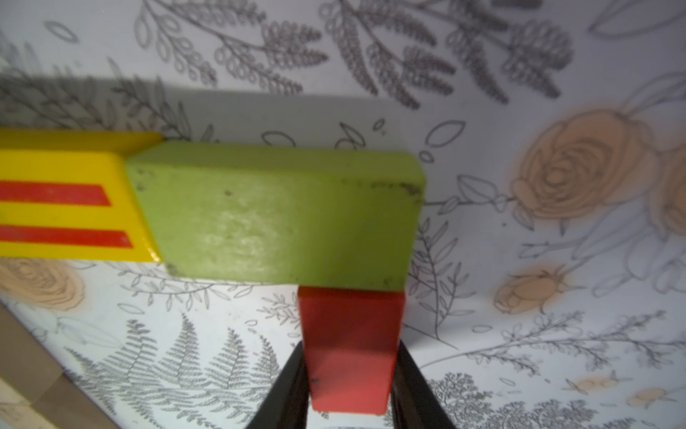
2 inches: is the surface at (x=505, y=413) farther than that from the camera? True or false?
True.

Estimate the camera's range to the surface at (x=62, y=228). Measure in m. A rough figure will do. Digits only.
0.06

